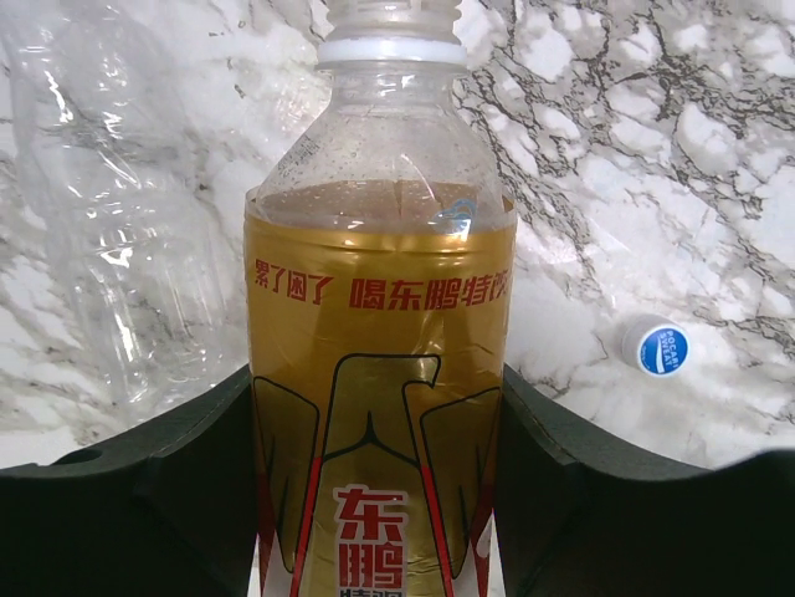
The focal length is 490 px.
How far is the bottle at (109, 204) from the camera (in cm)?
24.0
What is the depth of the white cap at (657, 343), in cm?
24.9
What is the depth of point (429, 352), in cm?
10.1
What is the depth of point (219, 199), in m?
0.235
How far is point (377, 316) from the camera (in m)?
0.098
